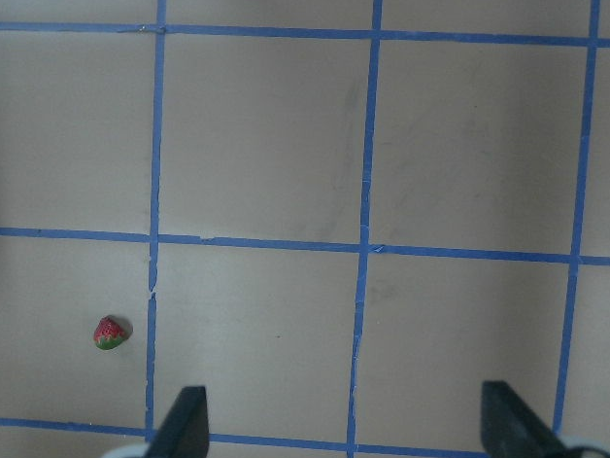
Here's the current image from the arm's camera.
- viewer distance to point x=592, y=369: 20.3 inches
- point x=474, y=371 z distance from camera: 20.5 inches
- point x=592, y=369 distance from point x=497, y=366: 4.2 inches
